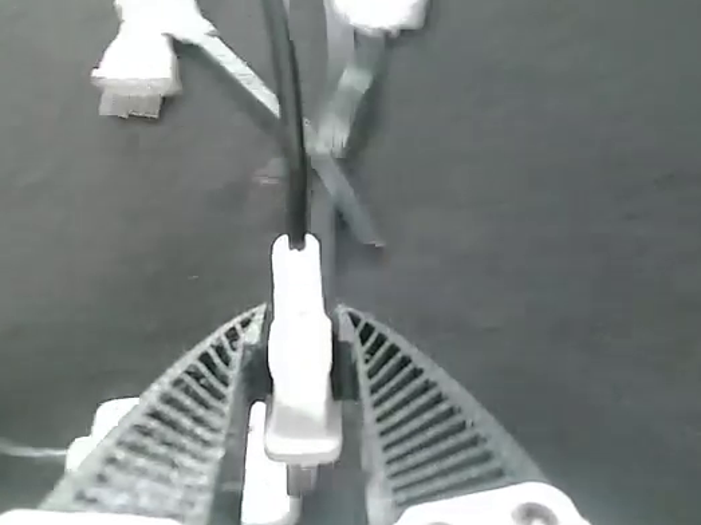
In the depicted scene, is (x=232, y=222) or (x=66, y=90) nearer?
(x=232, y=222)

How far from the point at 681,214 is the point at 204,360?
151mm

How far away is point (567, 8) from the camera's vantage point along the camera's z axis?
24.1cm

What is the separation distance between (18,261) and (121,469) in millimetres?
154

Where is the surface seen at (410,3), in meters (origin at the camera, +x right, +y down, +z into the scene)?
(0.024, -0.103, 0.241)

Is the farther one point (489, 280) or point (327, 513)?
point (489, 280)

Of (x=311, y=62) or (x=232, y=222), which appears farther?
(x=311, y=62)

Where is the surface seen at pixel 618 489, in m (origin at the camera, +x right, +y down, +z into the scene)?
(0.066, 0.056, 0.152)

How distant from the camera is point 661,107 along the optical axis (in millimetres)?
209

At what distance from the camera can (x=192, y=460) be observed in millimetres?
89

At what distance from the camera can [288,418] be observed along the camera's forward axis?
12.1 centimetres

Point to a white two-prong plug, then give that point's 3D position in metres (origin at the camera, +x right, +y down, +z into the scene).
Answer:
(299, 342), at (-0.010, 0.016, 0.120)

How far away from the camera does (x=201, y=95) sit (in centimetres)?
24.3

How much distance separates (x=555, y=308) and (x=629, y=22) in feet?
0.420

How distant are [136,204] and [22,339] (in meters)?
0.058

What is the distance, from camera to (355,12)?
244mm

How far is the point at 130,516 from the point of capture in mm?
77

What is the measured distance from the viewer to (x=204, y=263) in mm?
202
